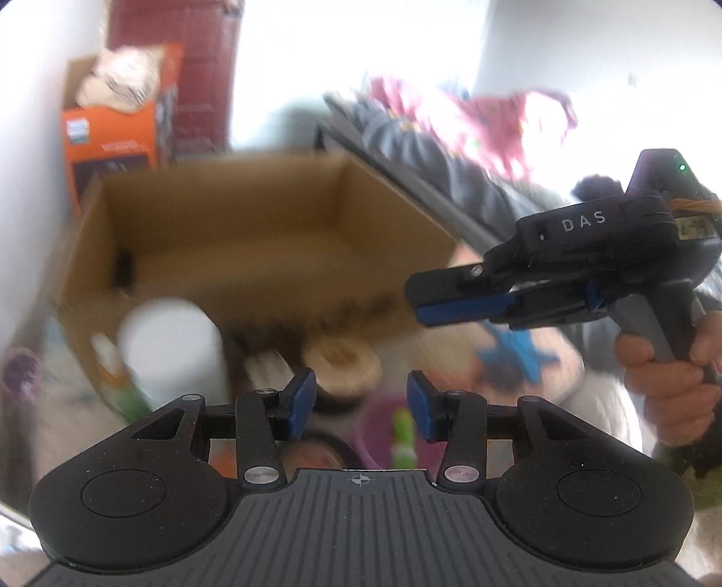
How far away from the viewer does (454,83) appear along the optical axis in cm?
204.9

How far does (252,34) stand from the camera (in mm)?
1368

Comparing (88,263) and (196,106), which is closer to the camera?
(88,263)

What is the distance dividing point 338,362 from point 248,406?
14.2 centimetres

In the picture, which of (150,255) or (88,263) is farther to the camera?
(150,255)

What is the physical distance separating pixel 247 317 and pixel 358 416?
0.373 feet

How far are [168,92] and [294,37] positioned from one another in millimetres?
909

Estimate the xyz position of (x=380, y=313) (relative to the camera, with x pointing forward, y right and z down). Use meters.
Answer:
(0.256, 0.013, 0.011)

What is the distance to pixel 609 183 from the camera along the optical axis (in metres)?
0.690

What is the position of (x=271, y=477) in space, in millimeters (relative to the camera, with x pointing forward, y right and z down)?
(61, -19, 37)

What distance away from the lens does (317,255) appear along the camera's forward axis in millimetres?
401

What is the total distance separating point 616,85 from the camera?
50.38 inches

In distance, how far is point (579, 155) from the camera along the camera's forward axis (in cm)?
70.1

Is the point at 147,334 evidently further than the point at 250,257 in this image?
No

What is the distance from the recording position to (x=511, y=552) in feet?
0.128

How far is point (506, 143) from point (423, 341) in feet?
2.336

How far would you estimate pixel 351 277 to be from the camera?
21.1cm

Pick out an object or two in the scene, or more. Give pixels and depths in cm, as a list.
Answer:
- green-white bottle (117, 384): 14.0 cm
- white cylinder (171, 347): 13.8 cm
- orange carton (117, 131): 85.4 cm
- grey couch (423, 154): 72.3 cm
- pink cup (383, 428): 23.7 cm
- open cardboard box (253, 226): 37.8 cm
